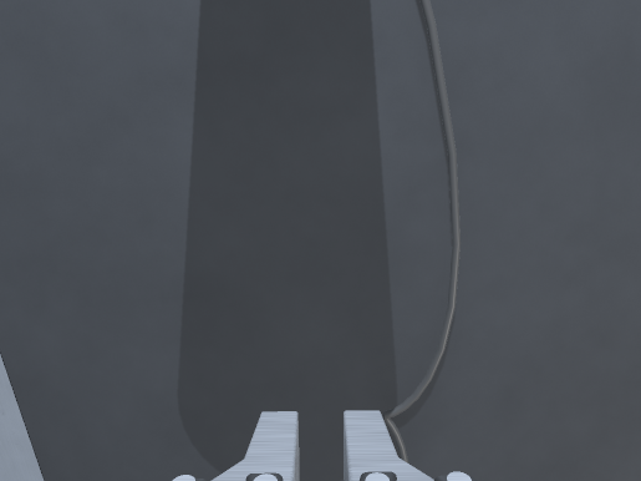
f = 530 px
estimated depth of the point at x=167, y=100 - 29.0cm.
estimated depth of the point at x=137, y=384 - 33.4cm.
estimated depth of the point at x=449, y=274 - 31.6cm.
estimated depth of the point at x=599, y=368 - 33.6cm.
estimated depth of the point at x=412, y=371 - 33.5cm.
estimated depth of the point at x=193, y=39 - 28.3cm.
